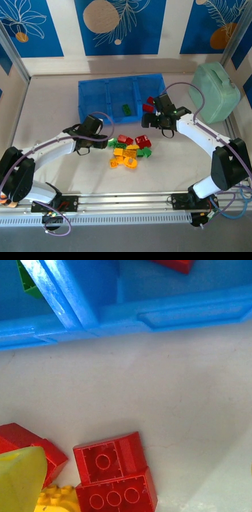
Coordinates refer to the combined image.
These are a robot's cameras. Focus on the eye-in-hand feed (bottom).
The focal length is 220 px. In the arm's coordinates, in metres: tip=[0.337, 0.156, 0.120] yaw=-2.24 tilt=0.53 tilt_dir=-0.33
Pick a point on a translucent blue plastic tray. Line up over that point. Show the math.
Translucent blue plastic tray: at (193, 313)
Where the gripper would land: (171, 421)
Offset right in the image ≈ 0.018 m
Offset up in the image ≈ 0.079 m
Image right, in the arm's axes = (cos(yaw), sin(yaw)) = (cos(-2.24), sin(-2.24)) = (-0.620, -0.784)
Image up, in the arm's axes = (-sin(yaw), cos(yaw)) = (0.784, -0.620)
Move = offset right × image right + offset up × image up = 0.018 × (-0.620, -0.784) + 0.079 × (0.784, -0.620) = (0.051, -0.063) m
New position = tip + move = (0.337, 0.156) + (0.051, -0.063) = (0.388, 0.093) m
Length of the move = √(0.051² + (-0.063)²) = 0.081 m
Lined up before moving (within 0.02 m)? 0.081 ≥ 0.02, so no
